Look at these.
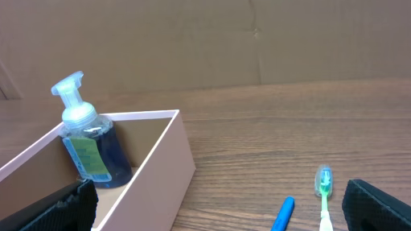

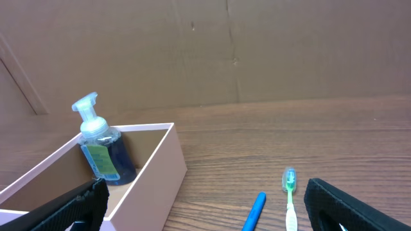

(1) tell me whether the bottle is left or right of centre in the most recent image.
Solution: left
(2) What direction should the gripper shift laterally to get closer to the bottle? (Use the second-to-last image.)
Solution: left
